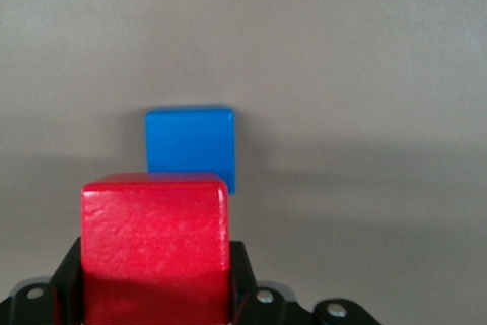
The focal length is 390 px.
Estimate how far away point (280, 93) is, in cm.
26.4
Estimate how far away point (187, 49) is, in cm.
26.3
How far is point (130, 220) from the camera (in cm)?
13.4
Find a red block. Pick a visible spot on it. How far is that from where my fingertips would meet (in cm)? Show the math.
Where the fingertips would meet: pixel (163, 261), depth ~ 16.4 cm
Red block: pixel (153, 228), depth ~ 13.4 cm
Ahead = object depth - fingertip depth = 13.4 - 16.4 = -3.0 cm
Right of the fingertips ~ -0.1 cm
Down from the fingertips ~ -2.2 cm
Straight-line distance = sqrt(ahead**2 + right**2 + down**2) = sqrt((-3.0)**2 + (-0.1)**2 + (-2.2)**2) = 3.7 cm
